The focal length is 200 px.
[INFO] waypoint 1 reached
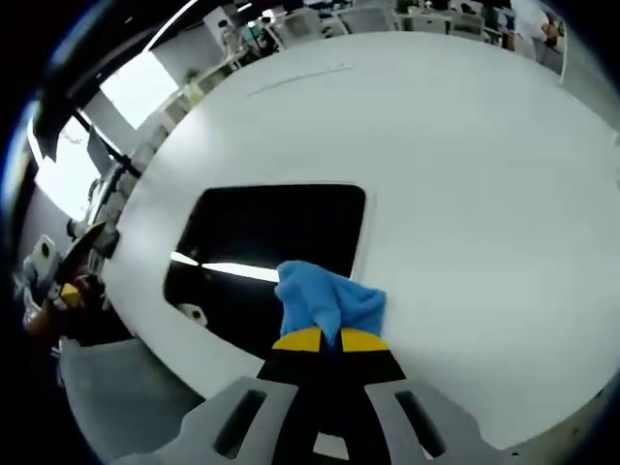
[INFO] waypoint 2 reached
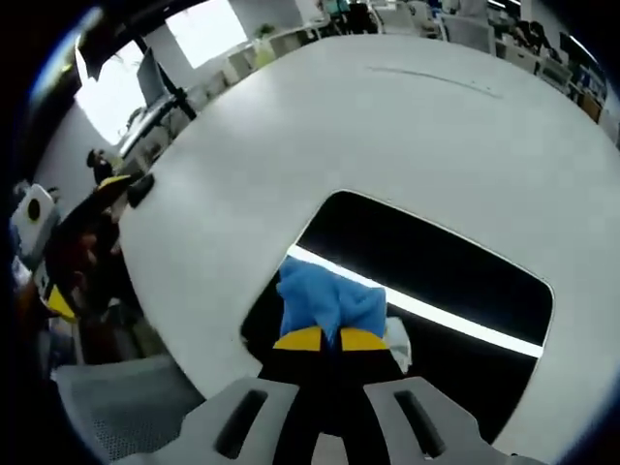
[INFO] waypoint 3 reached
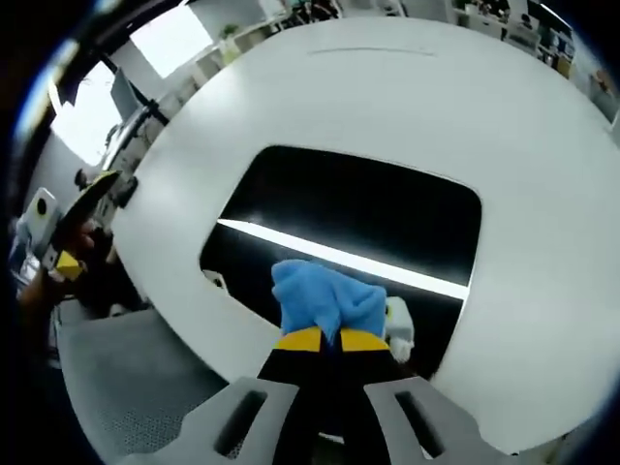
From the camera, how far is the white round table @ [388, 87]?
21.4 cm

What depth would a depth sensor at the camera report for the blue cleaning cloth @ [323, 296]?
11.0 cm

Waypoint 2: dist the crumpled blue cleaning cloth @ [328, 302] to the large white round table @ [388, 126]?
21.5 cm

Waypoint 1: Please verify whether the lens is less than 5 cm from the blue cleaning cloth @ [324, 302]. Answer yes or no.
no

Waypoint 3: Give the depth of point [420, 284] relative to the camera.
12.1 cm

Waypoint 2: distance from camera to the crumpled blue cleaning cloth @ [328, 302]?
10.9 cm

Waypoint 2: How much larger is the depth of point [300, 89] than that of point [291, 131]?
7.3 cm

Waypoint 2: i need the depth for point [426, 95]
23.5 cm

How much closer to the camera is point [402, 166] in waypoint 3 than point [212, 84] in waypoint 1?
257.3 cm

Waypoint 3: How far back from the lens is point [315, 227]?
15.9 cm

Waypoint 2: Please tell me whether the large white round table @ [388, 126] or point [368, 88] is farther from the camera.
point [368, 88]

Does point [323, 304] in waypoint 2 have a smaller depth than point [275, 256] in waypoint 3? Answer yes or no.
yes

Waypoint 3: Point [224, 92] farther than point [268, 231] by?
20.7 cm

